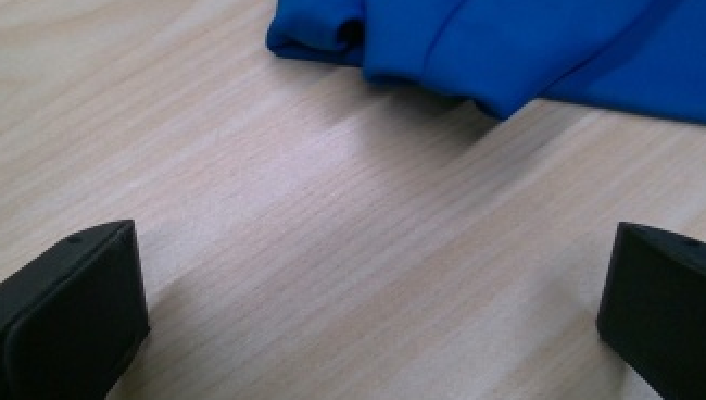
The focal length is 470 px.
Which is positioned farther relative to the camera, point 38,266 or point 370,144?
point 370,144

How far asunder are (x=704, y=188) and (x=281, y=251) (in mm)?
101

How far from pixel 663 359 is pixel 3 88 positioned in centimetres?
16.0

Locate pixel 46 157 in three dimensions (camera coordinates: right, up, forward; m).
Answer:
(-0.076, 0.011, 0.113)

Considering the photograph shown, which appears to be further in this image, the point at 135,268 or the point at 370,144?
the point at 370,144

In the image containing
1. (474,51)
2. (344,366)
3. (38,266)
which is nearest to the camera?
(38,266)

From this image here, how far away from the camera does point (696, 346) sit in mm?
69

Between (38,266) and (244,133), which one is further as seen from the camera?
(244,133)

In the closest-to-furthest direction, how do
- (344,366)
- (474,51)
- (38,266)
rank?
(38,266), (344,366), (474,51)

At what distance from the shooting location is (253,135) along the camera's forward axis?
118mm

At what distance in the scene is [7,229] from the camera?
0.339 feet

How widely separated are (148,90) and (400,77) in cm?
6.6

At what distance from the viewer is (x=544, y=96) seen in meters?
0.127

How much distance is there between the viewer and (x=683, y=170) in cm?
11.8

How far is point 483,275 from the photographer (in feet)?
0.339

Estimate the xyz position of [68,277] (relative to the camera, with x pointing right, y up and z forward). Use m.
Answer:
(-0.040, -0.011, 0.063)

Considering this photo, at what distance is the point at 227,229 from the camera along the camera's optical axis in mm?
106

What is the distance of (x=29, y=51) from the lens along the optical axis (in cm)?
12.9

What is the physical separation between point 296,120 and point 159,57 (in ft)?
0.146

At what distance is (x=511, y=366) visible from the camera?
0.311ft

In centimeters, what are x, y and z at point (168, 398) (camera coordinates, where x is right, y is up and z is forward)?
(-3.6, -3.9, 8.9)

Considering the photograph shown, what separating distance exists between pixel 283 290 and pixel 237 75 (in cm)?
6.2

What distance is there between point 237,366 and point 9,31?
119mm
